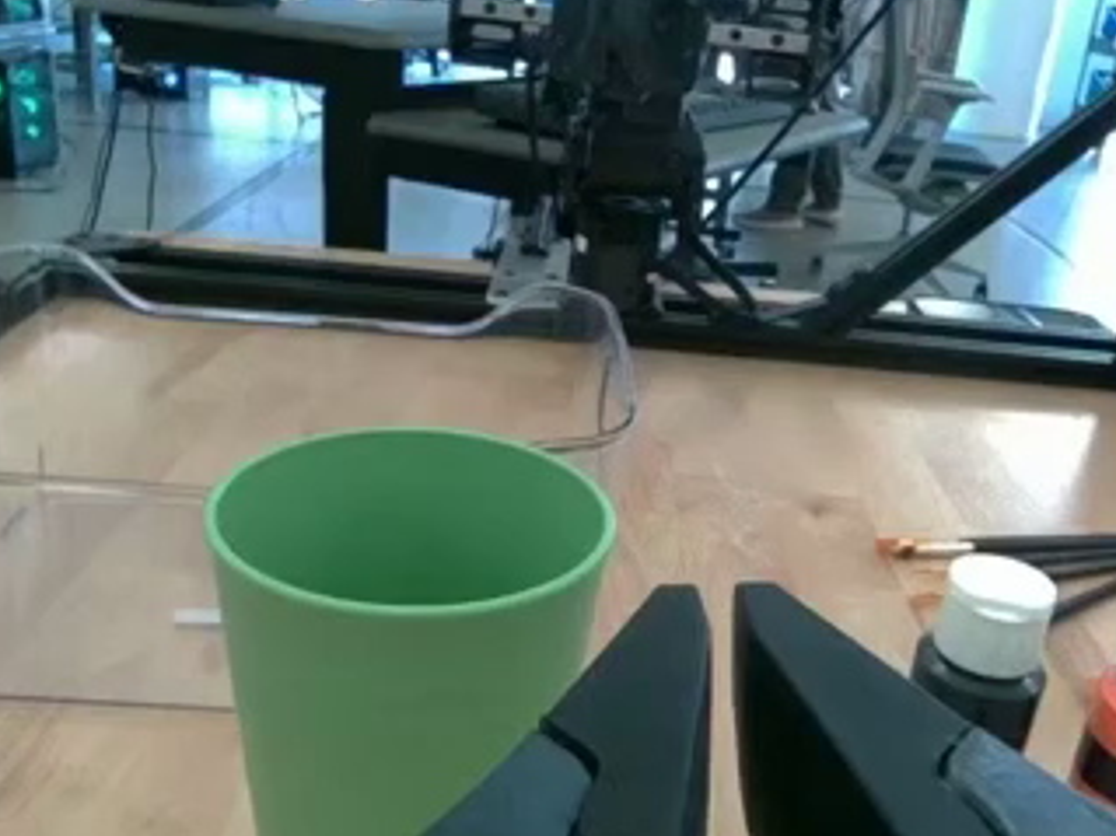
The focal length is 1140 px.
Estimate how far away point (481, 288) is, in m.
0.79
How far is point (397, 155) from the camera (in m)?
1.14
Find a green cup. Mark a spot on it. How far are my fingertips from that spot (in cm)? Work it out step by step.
Where the fingertips would meet: pixel (709, 622), depth ≈ 11.0 cm
Green cup: pixel (411, 540), depth ≈ 27.6 cm
Ahead = object depth - fingertip depth = 27.6 - 11.0 = 16.6 cm
Right of the fingertips ≈ -5.7 cm
Down from the fingertips ≈ 0.9 cm
Distance = sqrt(ahead^2 + right^2 + down^2) = sqrt(16.6^2 + (-5.7)^2 + 0.9^2) = 17.6 cm
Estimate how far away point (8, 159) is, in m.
4.43
